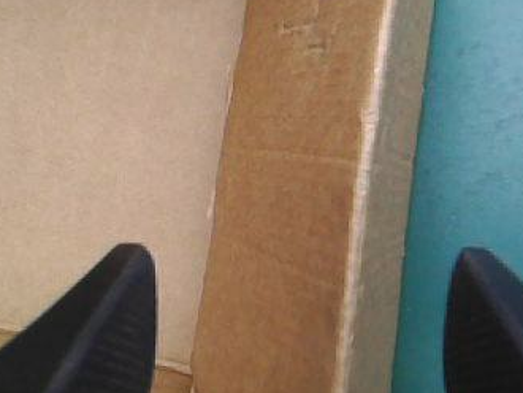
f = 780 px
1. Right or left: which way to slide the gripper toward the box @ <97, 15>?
From what I can see, left.
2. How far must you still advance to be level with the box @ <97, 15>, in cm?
22 cm from the fingertips.
